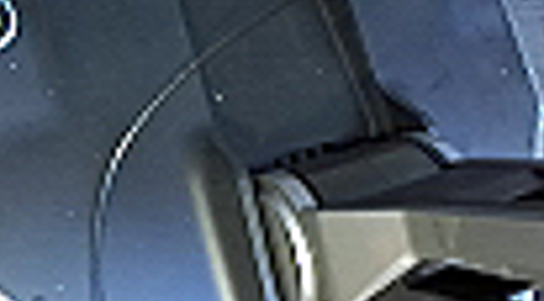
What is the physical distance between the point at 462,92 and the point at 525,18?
62.8cm

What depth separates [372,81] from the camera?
0.523 metres

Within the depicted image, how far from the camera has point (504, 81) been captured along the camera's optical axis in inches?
23.48

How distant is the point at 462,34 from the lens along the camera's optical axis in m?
0.582

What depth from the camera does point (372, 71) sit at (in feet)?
1.709

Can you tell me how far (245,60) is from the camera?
496 millimetres

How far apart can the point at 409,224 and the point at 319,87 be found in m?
0.268

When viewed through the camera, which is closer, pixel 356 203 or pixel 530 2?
pixel 356 203

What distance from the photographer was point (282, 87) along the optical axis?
0.503 meters

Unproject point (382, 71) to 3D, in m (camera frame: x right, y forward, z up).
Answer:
(0.118, 0.525, 0.086)

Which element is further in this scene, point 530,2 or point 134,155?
point 530,2

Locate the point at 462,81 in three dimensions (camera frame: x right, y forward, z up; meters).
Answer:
(0.217, 0.568, 0.079)

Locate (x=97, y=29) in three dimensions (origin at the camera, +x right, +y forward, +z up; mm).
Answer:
(-156, 409, 109)

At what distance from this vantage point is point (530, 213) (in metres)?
0.217

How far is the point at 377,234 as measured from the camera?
0.982 feet

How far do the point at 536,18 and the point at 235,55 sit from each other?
2.812 ft

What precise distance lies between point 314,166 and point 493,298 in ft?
0.578

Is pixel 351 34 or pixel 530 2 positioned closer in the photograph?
pixel 351 34

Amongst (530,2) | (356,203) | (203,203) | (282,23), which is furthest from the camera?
(530,2)

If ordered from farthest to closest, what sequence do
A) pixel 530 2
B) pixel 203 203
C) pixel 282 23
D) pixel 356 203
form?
pixel 530 2, pixel 282 23, pixel 203 203, pixel 356 203

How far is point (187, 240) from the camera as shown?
40.2 cm

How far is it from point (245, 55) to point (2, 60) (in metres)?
0.233

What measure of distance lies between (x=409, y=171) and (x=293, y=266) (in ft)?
0.405
